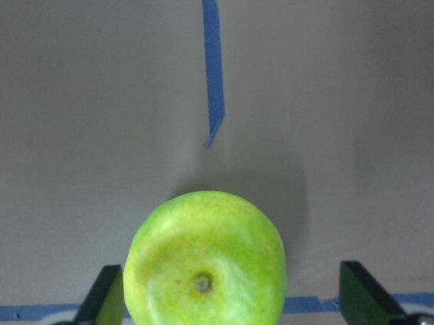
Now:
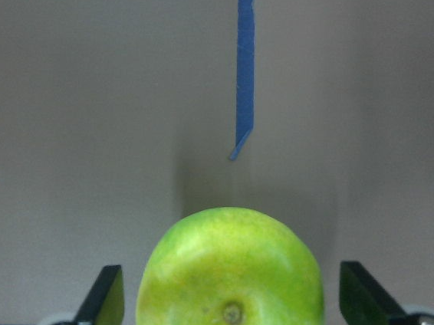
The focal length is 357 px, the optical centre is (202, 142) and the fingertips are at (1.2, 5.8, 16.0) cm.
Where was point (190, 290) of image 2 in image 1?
[164, 266]
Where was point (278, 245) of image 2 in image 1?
[238, 222]
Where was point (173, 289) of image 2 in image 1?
[149, 265]
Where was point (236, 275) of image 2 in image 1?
[201, 250]
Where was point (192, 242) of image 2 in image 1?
[163, 225]
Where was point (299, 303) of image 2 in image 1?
[257, 270]
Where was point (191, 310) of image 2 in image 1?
[166, 282]
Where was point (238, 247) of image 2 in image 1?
[202, 226]
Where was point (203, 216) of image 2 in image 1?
[176, 201]
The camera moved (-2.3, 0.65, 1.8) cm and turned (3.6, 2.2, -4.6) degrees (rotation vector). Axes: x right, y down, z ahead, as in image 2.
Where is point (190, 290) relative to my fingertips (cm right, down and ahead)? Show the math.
Match in image 1: (164, 266)
Lens distortion: small
With the camera's turn undone = (164, 266) rotated by (-3.6, -2.2, 4.6) degrees = (138, 288)
Parallax in x = 138 - 190 = -52 px
Pixels from centre = 138 - 202 = -64 px
Depth = (focal length × move right - pixels from centre × move ahead) / parallax = (357 × (-2.3) - (-64) × 1.8) / (-52) = (-821.1 - (-115.2)) / (-52) = -705.9 / (-52) = 13.6 cm
Right of the camera = (x - centre x) × depth / focal length = (190 - 202) × 13.6 / 357 = -0.5 cm
Down from the camera = (y - centre y) × depth / focal length = (290 - 142) × 13.6 / 357 = 5.6 cm
Offset = (right, down, depth) - fingertips = (-0.5, 5.6, 13.6) - (1.2, 5.8, 16.0) = (-1.7, -0.2, -2.4) cm
Would closing now pinch that exact spot? yes
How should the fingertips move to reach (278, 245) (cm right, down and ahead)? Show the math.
Match in image 1: (238, 222)
Lens distortion: small
With the camera's turn undone = (238, 222) rotated by (-3.6, -2.2, 4.6) degrees = (217, 248)
Parallax in x = 217 - 278 = -61 px
Pixels from centre = 217 - 202 = 15 px
Depth = (focal length × move right - pixels from centre × move ahead) / parallax = (357 × (-2.3) - 15 × 1.8) / (-61) = (-821.1 - 27) / (-61) = -848.1 / (-61) = 13.9 cm
Right of the camera = (x - centre x) × depth / focal length = (278 - 202) × 13.9 / 357 = 3.0 cm
Down from the camera = (y - centre y) × depth / focal length = (245 - 142) × 13.9 / 357 = 4.0 cm
Offset = (right, down, depth) - fingertips = (3.0, 4.0, 13.9) - (1.2, 5.8, 16.0) = (1.8, -1.8, -2.1) cm
Would closing now pinch that exact spot? no
